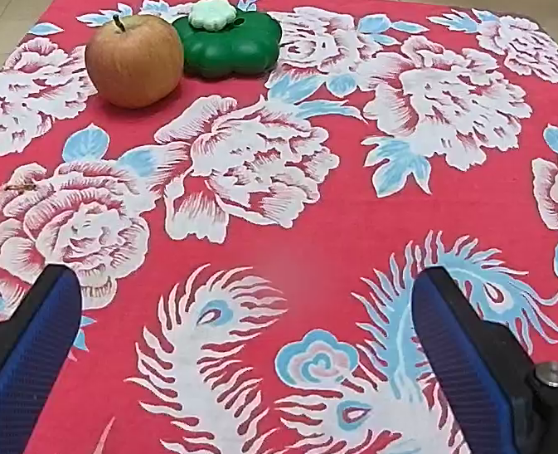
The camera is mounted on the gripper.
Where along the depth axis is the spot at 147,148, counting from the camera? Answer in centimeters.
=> Roughly 32.6 cm
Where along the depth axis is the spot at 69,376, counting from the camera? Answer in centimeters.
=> Roughly 21.8 cm
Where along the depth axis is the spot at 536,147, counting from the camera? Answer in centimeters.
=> Roughly 35.4 cm
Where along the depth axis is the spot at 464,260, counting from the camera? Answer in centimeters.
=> Roughly 28.1 cm
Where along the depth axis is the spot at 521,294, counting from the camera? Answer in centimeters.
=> Roughly 26.5 cm
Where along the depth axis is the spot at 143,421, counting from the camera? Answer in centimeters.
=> Roughly 20.9 cm
